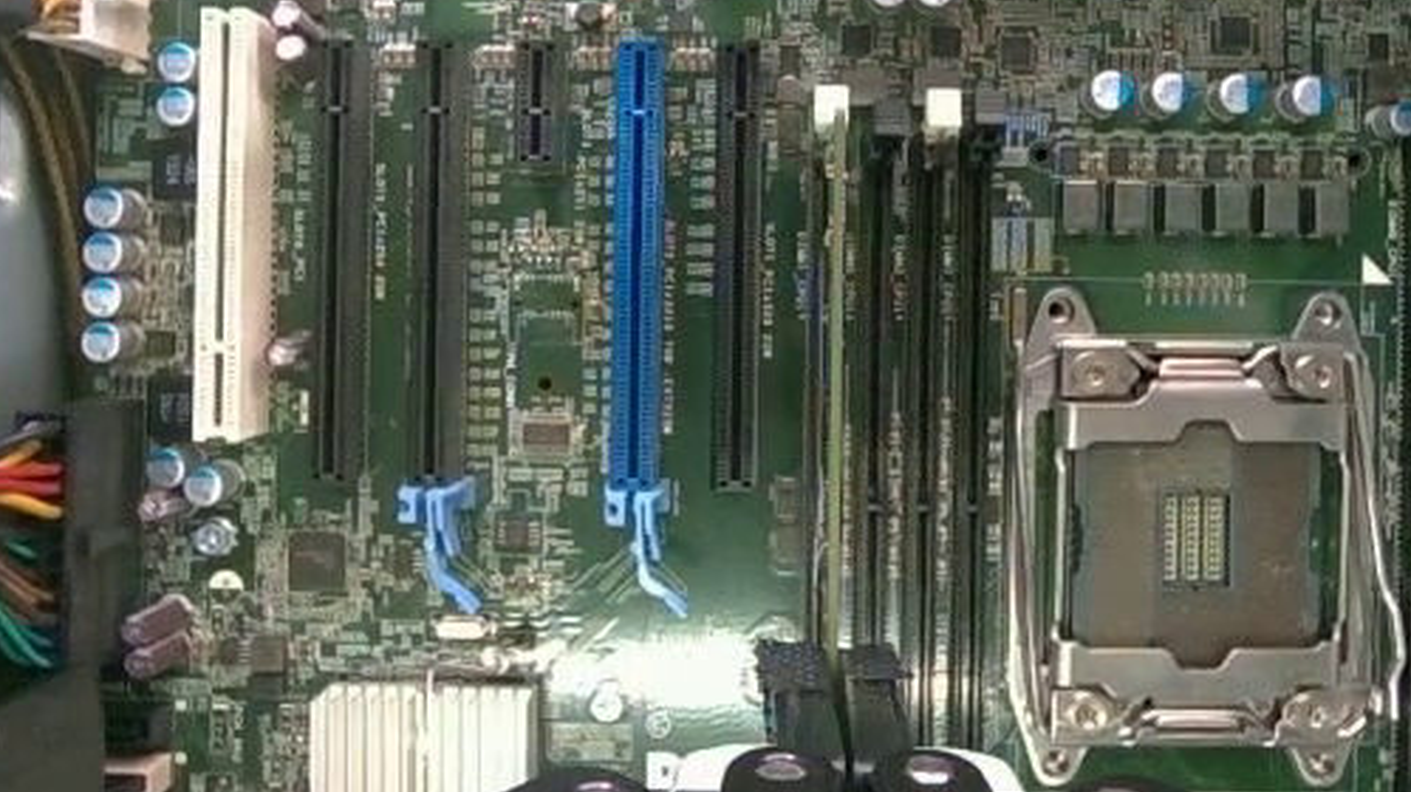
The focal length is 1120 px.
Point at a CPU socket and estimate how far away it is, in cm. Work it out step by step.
Pixel: (1194, 555)
Edge pixels: (1203, 338), (1203, 742)
Apparent size = 742 - 338 = 404 px
Actual size ≈ 8.4 cm
Distance = focal length * actual size / apparent size = 1120 * 8.4 / 404 = 23.3 cm
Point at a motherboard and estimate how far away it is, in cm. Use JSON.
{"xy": [1025, 267], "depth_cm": 23.5}
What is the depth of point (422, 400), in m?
0.23
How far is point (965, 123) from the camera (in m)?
0.22
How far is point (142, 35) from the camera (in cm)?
23.2
